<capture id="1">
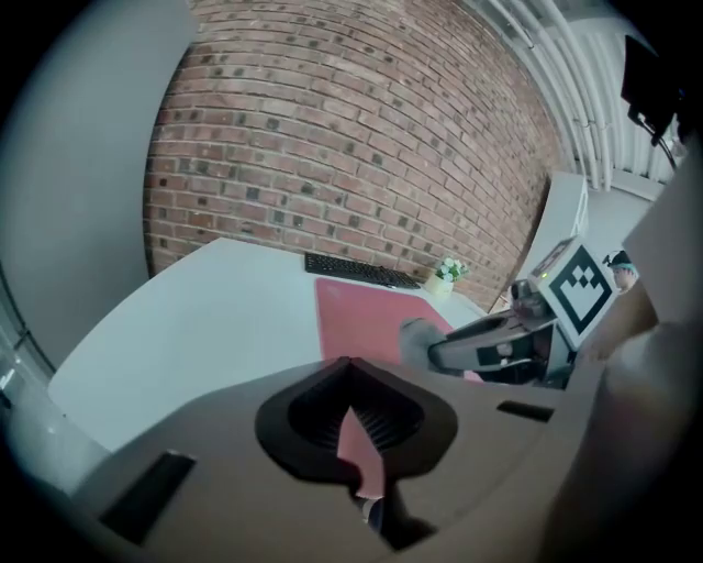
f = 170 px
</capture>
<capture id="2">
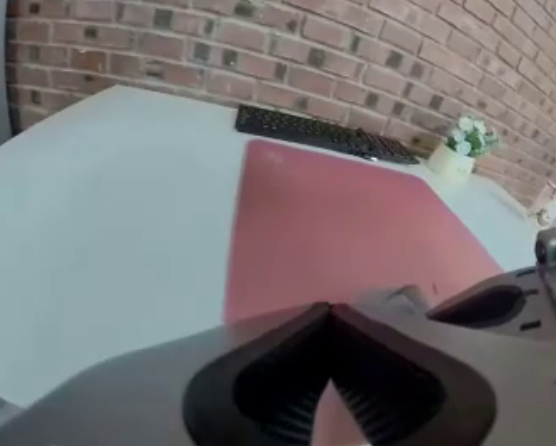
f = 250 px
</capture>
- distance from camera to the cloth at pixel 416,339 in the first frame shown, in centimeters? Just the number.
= 16.7
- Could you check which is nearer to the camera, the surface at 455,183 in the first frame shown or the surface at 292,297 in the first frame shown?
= surface at 292,297 in the first frame shown
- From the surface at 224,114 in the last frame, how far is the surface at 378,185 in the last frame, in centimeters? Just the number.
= 35.6
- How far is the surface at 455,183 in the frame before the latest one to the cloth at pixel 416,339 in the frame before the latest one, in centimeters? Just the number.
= 75.5
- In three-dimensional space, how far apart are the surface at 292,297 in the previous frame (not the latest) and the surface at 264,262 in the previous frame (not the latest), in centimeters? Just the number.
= 17.6
